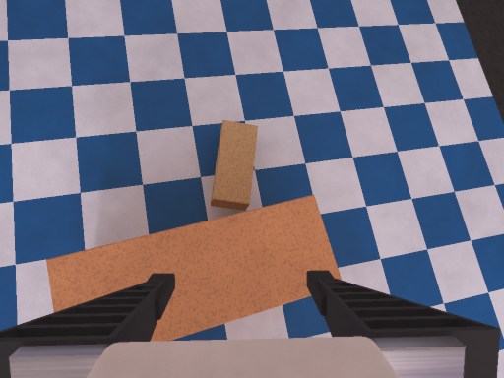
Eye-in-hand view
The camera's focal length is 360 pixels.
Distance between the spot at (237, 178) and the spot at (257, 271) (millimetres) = 115
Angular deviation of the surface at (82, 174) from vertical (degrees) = 90
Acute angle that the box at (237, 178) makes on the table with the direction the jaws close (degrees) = 83
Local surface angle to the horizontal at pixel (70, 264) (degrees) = 0
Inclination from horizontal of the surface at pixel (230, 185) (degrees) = 0
